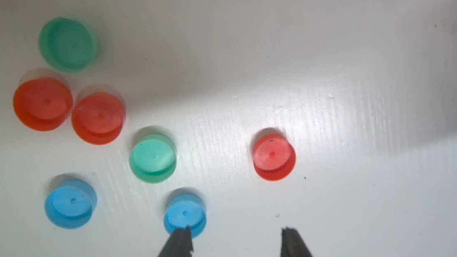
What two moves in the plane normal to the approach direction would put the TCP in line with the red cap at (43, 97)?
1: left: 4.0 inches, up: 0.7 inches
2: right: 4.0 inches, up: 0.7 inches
1: left: 4.0 inches, up: 0.7 inches
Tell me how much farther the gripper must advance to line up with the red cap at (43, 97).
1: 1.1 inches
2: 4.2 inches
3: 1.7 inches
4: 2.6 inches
4: 2.6 inches
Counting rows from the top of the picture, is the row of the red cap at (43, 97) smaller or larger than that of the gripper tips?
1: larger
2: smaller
2: smaller
